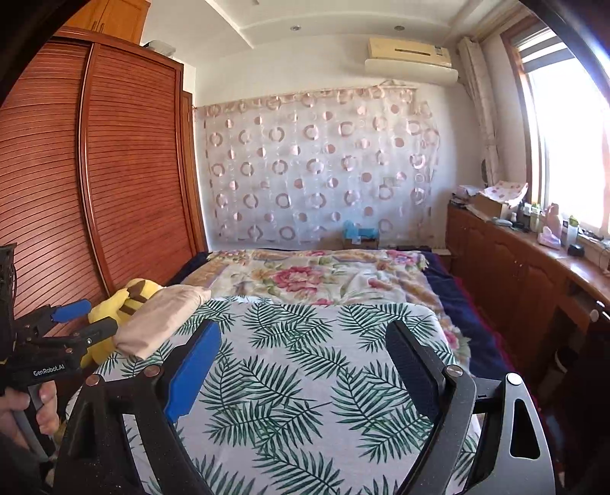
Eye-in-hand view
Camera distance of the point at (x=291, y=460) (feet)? 0.7 feet
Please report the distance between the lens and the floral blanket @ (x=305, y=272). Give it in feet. 4.4 feet
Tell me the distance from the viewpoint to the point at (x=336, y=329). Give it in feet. 1.6 feet
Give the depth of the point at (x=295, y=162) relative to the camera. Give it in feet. 6.8 feet
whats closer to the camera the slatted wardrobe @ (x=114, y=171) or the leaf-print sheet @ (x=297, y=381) the leaf-print sheet
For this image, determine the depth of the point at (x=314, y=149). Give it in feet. 6.6 feet
